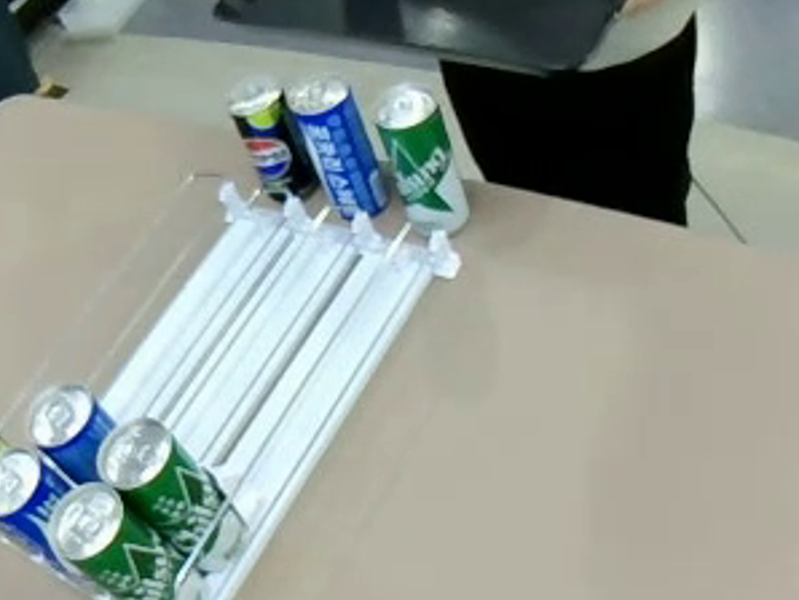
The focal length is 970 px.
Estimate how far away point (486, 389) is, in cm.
71.5
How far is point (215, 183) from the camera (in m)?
0.941
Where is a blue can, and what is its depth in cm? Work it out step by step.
Pixel: (68, 424)
Edges: (48, 458), (97, 408)
Size in pixels = sqrt((97 - 48)^2 + (458 - 408)^2) = 70 px
Physical size ≈ 4.6 cm
Depth = focal length * physical size / size in pixels = 970 * 4.6 / 70 = 63.7 cm
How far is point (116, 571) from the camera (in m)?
0.577
